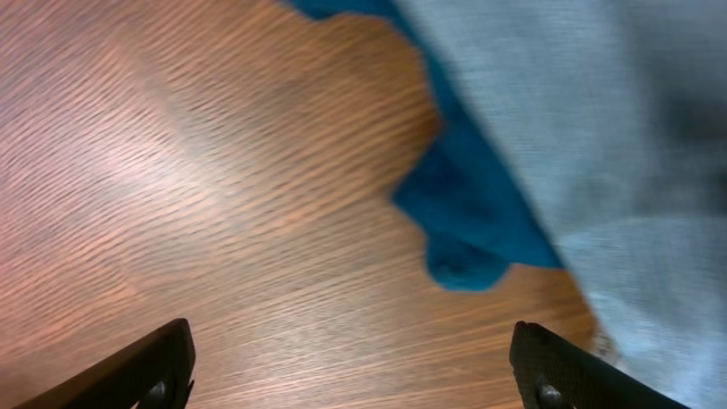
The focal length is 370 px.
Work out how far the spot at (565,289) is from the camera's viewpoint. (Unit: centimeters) approx. 14.6 cm
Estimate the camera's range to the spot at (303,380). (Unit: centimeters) approx. 18.7 cm
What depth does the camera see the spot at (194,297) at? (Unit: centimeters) approx. 18.0 cm
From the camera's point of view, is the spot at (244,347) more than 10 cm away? yes
